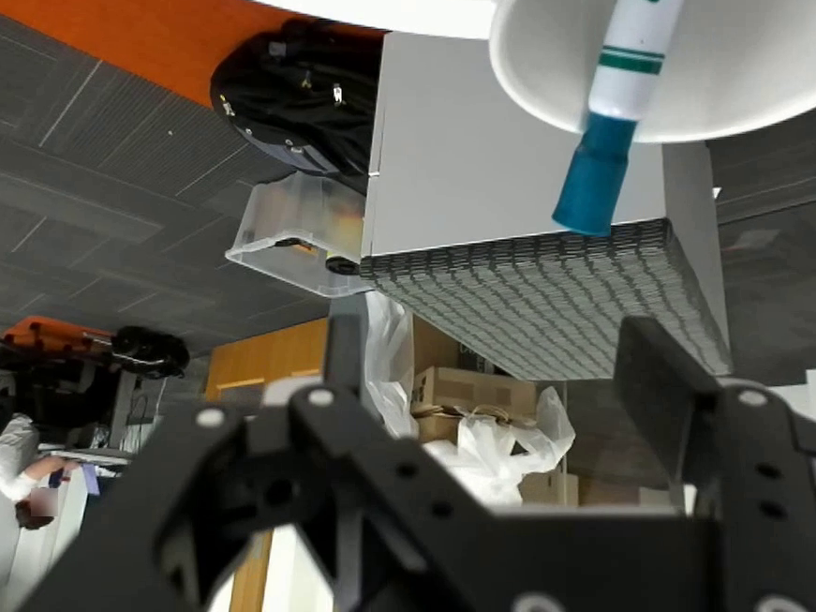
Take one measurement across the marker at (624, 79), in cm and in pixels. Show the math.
Actual size ≈ 1.6 cm
Edges: (595, 70), (651, 89)
Size in the image = √((651 − 595)² + (89 − 70)²) = 59 px
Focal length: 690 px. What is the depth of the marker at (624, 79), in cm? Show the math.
Distance = focal length × actual size ÷ size in the image = 690 × 1.6 ÷ 59 = 18.7 cm
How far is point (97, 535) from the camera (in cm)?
8.9
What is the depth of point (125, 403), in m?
5.154
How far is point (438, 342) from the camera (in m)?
2.181
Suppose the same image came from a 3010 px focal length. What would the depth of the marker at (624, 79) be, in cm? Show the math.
Distance = focal length × actual size ÷ size in the image = 3010 × 1.6 ÷ 59 = 81.6 cm
